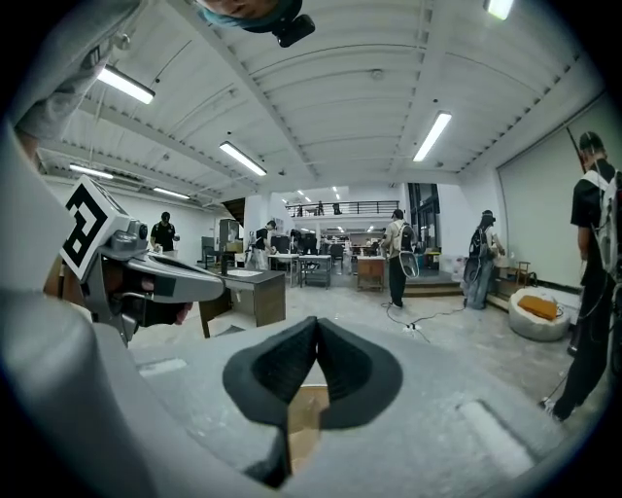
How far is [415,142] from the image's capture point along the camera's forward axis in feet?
6.808

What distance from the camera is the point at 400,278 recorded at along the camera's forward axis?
7.063 feet

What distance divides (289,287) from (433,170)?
15.916ft

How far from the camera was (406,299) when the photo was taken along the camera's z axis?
8.318 feet

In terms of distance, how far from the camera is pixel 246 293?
5.251 ft

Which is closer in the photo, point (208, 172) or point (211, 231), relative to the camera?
point (208, 172)

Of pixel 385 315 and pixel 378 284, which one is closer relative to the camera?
pixel 385 315

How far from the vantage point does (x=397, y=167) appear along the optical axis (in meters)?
3.036

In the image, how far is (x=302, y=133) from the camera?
87.18 inches

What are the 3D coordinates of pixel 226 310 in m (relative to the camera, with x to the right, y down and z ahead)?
(-1.109, 0.863, 1.630)

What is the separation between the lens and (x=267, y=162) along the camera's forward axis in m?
3.141

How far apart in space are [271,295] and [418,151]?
3015 millimetres

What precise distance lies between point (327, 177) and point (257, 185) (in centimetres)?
228.4

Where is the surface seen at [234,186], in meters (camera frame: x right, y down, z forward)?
(-2.637, -1.939, 4.397)

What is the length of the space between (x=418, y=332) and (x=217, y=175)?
17.885 ft

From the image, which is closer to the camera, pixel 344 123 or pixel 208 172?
pixel 344 123

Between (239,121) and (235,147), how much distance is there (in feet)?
1.497

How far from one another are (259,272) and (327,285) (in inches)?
99.18

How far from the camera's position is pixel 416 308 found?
6.756 ft

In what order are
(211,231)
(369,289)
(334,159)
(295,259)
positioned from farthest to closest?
(211,231) → (295,259) → (369,289) → (334,159)

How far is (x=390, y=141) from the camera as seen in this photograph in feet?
7.303

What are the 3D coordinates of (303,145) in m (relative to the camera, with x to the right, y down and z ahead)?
(-0.183, -1.932, 2.552)

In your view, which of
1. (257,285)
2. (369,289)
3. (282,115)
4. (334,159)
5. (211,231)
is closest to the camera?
(257,285)
